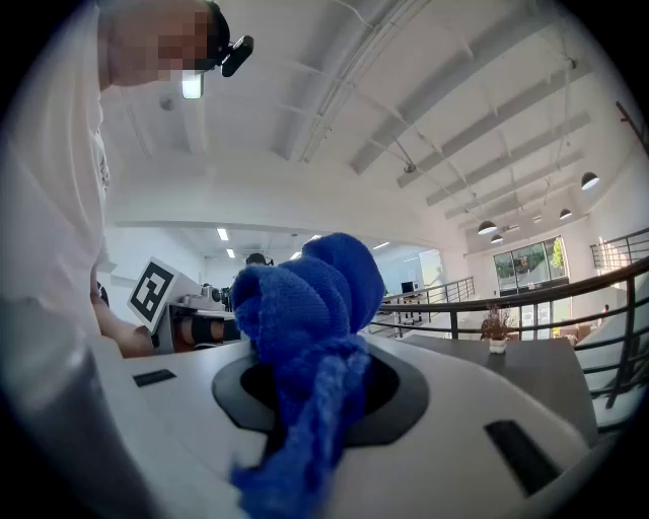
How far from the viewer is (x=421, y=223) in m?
3.85

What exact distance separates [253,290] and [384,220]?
3.38 metres

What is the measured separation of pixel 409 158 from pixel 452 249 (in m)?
4.60

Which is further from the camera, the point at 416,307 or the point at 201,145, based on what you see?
the point at 201,145

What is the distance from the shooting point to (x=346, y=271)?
0.287 ft

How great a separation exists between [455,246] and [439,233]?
1526 millimetres

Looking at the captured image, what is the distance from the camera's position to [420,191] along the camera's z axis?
3754mm

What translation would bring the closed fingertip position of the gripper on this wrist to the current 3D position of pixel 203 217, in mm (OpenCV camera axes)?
(-1530, -551, 1511)

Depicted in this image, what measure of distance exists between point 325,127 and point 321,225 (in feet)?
4.71

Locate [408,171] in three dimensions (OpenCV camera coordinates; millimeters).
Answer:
(1277, -1301, 2008)

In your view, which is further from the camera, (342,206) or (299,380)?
(342,206)

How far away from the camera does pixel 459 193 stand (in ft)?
11.15

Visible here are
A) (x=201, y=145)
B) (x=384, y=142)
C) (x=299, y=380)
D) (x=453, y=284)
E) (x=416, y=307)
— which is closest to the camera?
(x=299, y=380)

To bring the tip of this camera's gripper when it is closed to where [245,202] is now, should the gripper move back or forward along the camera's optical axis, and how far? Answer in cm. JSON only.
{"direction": "forward", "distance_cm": 179.8}

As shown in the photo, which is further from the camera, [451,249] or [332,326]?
[451,249]

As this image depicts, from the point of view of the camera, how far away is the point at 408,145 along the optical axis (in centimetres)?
236.4

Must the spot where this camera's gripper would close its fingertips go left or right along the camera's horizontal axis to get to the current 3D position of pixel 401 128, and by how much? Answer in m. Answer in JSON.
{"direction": "right", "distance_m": 1.214}

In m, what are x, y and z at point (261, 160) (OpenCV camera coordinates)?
(-0.991, -1.500, 2.068)

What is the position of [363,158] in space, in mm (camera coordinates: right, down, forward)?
(762, -1929, 2672)

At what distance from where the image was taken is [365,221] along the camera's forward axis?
2.82 metres

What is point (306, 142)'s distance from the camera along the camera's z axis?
198.1 cm

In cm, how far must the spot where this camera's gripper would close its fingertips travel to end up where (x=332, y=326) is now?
4.3

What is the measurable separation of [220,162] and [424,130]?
344.3 centimetres

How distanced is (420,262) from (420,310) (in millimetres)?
4814

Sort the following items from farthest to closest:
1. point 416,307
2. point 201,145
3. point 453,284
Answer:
point 453,284, point 201,145, point 416,307

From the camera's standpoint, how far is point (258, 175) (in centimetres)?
202.9

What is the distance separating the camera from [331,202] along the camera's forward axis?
2.53m
